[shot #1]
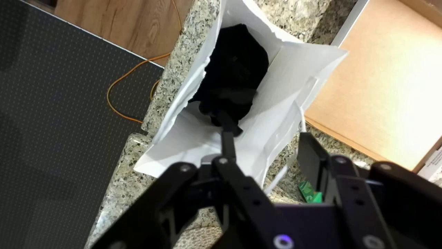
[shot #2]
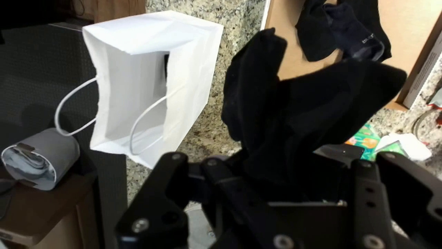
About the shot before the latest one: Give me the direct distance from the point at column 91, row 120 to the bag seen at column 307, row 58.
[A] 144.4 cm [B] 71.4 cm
A
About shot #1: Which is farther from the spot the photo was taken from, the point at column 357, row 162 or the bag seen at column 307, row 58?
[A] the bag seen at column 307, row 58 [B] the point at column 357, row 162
B
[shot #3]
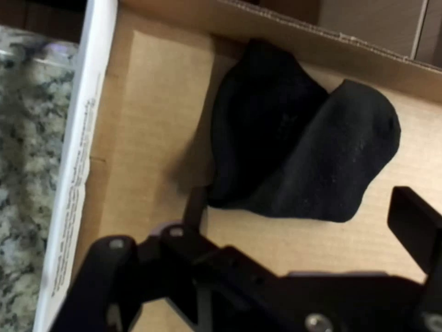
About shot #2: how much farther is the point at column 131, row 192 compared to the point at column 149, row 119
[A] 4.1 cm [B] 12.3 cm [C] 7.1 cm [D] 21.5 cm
D
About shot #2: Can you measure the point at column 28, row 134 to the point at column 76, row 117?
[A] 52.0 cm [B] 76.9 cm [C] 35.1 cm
A
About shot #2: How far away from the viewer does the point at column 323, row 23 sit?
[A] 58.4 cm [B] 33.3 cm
A
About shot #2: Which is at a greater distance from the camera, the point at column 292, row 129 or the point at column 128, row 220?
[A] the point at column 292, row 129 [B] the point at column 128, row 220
A
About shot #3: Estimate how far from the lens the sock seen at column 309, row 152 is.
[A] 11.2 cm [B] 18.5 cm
B
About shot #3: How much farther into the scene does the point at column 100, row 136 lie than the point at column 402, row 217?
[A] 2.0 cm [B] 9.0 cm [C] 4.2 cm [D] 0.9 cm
C
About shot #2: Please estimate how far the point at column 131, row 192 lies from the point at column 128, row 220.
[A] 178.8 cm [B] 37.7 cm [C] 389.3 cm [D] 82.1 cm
D
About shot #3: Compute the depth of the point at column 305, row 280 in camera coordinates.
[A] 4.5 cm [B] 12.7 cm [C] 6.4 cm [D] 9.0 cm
D
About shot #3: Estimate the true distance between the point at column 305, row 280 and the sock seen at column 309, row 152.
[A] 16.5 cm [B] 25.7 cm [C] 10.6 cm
C
